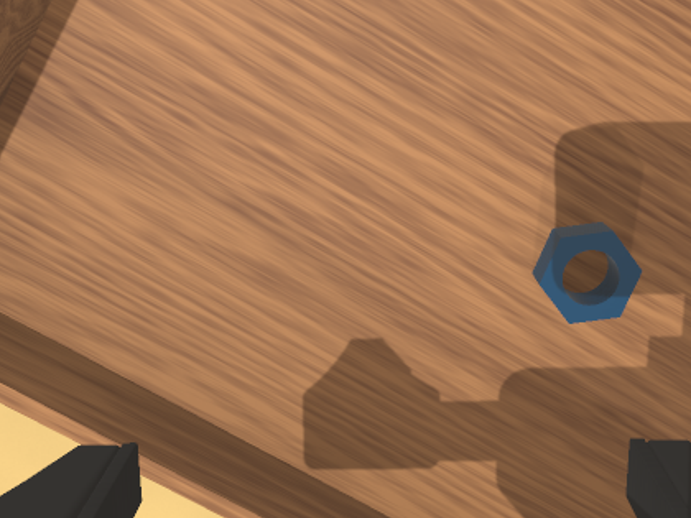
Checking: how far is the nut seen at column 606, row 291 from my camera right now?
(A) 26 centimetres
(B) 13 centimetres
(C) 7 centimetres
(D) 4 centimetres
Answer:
A
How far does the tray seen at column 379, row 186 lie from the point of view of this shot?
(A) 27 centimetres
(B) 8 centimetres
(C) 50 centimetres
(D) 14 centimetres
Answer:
A
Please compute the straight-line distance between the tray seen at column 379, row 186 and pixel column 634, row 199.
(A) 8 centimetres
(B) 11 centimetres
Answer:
A
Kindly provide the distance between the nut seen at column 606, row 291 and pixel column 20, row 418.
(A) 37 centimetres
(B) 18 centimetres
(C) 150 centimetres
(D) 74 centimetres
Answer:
B
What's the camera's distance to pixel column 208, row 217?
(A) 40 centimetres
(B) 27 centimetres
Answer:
B
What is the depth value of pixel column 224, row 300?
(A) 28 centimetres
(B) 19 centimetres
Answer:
A
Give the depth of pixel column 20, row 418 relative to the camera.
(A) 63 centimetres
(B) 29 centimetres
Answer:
B
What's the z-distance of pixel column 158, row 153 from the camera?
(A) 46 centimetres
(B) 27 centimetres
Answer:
B
